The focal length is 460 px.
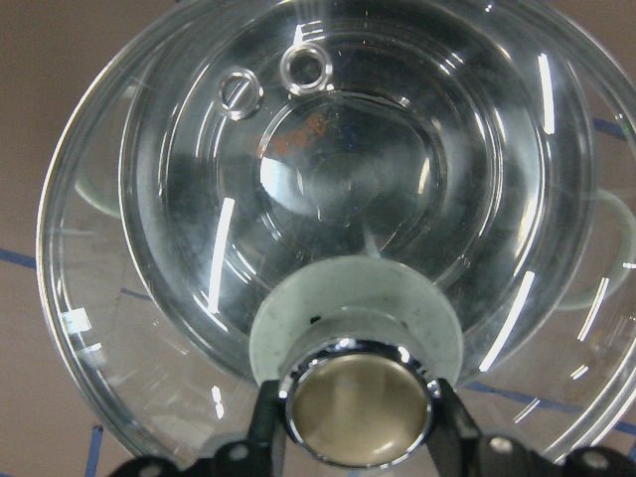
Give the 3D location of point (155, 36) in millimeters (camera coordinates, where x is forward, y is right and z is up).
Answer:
(157, -56, 69)

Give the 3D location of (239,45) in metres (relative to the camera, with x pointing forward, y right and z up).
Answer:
(0.203, -0.035, 0.085)

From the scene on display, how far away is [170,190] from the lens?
0.23 m

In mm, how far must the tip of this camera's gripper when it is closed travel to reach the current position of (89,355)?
108

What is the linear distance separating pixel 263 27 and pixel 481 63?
9.6 cm

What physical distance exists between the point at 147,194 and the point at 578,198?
7.50 inches

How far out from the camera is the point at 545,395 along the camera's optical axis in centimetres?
36.8

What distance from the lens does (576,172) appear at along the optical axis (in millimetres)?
198

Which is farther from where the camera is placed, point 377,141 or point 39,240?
point 377,141

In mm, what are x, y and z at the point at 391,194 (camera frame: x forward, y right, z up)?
(287, 44, 28)

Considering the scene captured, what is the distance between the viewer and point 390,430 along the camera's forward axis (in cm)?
12.8

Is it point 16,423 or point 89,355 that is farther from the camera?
point 16,423

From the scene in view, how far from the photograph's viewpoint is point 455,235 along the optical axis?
27.9cm

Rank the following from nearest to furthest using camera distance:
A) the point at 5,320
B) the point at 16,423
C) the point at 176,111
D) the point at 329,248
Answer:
1. the point at 176,111
2. the point at 329,248
3. the point at 5,320
4. the point at 16,423

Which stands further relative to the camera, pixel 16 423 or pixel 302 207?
pixel 16 423

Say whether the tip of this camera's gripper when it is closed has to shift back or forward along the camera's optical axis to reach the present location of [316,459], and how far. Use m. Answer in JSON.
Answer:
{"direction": "back", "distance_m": 0.028}

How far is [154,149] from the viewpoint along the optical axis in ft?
0.65

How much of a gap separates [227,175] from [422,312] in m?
0.16

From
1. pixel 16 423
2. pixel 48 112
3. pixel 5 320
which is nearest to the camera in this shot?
pixel 48 112

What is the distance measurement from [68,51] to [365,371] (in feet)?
1.14

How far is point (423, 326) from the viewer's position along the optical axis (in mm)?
146

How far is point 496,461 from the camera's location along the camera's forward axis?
4.10 inches

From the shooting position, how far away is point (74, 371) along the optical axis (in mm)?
181

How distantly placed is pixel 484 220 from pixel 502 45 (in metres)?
0.11

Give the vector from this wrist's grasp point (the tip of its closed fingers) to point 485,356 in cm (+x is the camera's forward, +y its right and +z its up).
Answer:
(8.4, 7.6, -0.5)

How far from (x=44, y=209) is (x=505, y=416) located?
0.37m

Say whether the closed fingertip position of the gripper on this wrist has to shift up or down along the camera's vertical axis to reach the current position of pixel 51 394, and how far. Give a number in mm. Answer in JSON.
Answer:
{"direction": "down", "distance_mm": 85}
